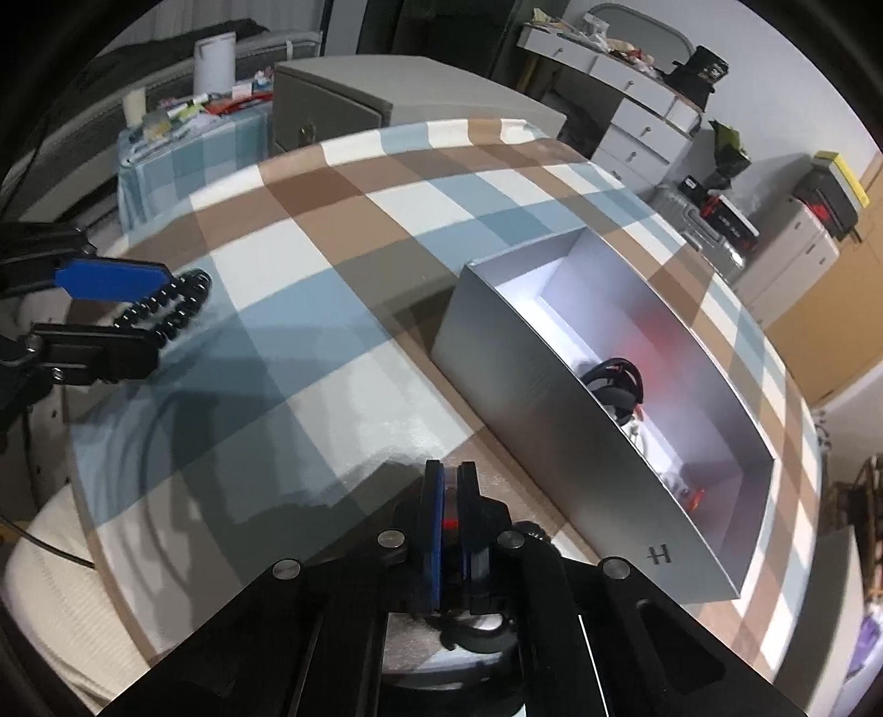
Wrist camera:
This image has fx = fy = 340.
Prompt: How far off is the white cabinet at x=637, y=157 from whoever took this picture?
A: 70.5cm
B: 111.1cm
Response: B

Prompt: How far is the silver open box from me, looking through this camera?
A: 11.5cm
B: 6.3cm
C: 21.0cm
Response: A

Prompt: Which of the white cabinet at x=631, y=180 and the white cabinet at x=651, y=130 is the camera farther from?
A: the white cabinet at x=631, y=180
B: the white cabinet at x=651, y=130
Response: A

